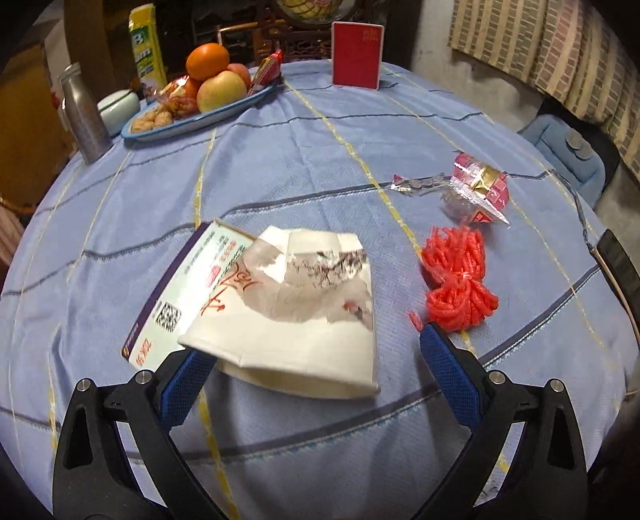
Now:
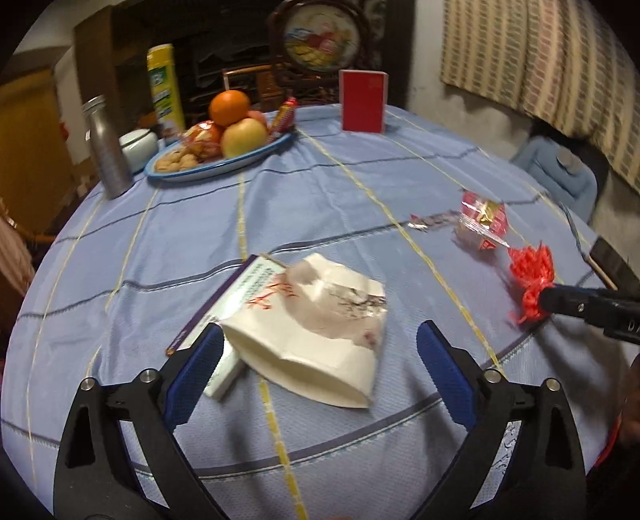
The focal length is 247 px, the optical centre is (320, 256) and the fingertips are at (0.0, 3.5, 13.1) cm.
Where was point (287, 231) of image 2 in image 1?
[247, 189]
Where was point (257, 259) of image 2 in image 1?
[210, 226]
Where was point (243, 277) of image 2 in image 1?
[196, 250]
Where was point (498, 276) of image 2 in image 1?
[492, 256]
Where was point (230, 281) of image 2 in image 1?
[181, 256]
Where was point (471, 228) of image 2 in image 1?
[462, 195]
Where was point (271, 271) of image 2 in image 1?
[224, 239]
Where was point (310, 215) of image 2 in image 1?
[277, 171]
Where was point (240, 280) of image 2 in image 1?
[192, 254]
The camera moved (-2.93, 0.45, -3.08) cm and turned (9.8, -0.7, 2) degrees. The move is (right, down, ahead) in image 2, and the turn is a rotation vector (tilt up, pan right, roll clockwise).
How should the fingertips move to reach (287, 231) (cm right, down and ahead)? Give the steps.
Match in image 1: (247, 189)
Lens distortion: too large to triangulate
Estimated depth: about 24.0 cm
Right of the camera = (x - centre x) * depth / focal length = (287 - 320) * 24.0 / 247 = -3.2 cm
Down from the camera = (y - centre y) * depth / focal length = (231 - 256) * 24.0 / 247 = -2.4 cm
Offset = (right, down, depth) - fingertips = (-3.2, -2.4, 24.0) - (0.0, 3.5, 13.1) = (-3.2, -5.9, 10.9) cm
Is that point where the fingertips would close? no
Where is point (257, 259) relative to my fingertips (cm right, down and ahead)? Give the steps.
Match in image 1: (210, 226)
Lens distortion: too large to triangulate
Estimated depth: about 17.9 cm
Right of the camera: about -4.7 cm
Down from the camera: about 0.3 cm
Offset = (right, down, depth) - fingertips = (-4.7, 0.3, 17.9) - (0.0, 3.5, 13.1) = (-4.7, -3.2, 4.8) cm
Is that point where the fingertips would close? no
